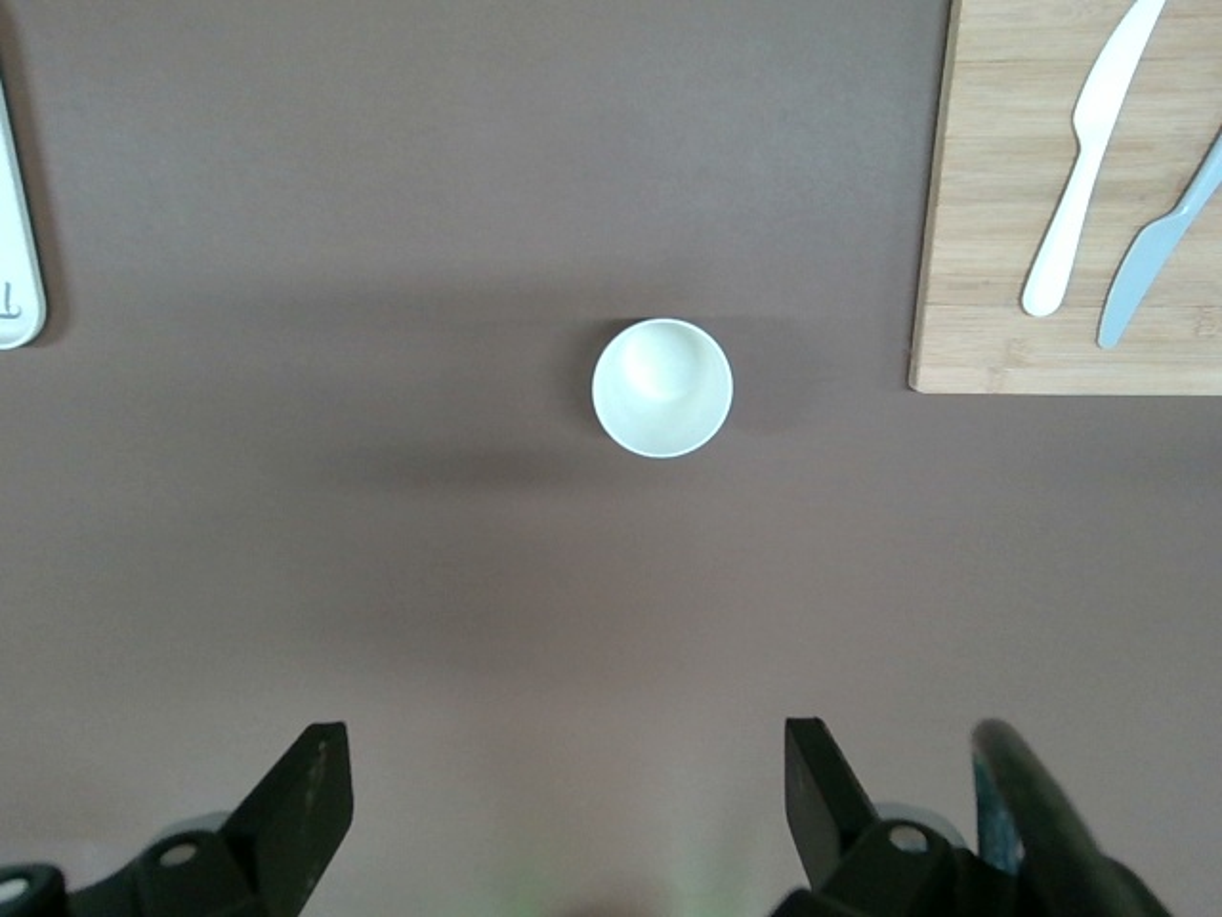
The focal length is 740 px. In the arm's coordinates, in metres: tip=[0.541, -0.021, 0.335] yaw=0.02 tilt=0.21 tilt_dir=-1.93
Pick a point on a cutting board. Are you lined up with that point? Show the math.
Cutting board: pixel (1020, 56)
Where the gripper would land: (629, 415)
Error right in the picture ≈ 0.213 m
Error up in the picture ≈ 0.194 m
Picture right, in the arm's axes = (cos(yaw), sin(yaw)) = (cos(0.02), sin(0.02)) = (1.000, 0.020)
Picture up, in the arm's axes = (-sin(yaw), cos(yaw)) = (-0.020, 1.000)
Move = error right × picture right + error up × picture up = 0.213 × (1.000, 0.020) + 0.194 × (-0.020, 1.000) = (0.209, 0.198) m
New position = tip + move = (0.541, -0.021) + (0.209, 0.198) = (0.750, 0.177) m
Length of the move = √(0.209² + 0.198²) = 0.288 m
Lined up (within 0.02 m)? 0.288 ≥ 0.02, so no
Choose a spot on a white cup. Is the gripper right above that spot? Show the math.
White cup: pixel (663, 381)
Where the gripper would land: (629, 415)
Error right in the picture ≈ 0.019 m
Error up in the picture ≈ 0.012 m
Picture right, in the arm's axes = (cos(yaw), sin(yaw)) = (cos(0.02), sin(0.02)) = (1.000, 0.020)
Picture up, in the arm's axes = (-sin(yaw), cos(yaw)) = (-0.020, 1.000)
Move = error right × picture right + error up × picture up = 0.019 × (1.000, 0.020) + 0.012 × (-0.020, 1.000) = (0.019, 0.012) m
New position = tip + move = (0.541, -0.021) + (0.019, 0.012) = (0.560, -0.009) m
Length of the move = √(0.019² + 0.012²) = 0.022 m
Lined up (within 0.02 m)? 0.022 ≥ 0.02, so no
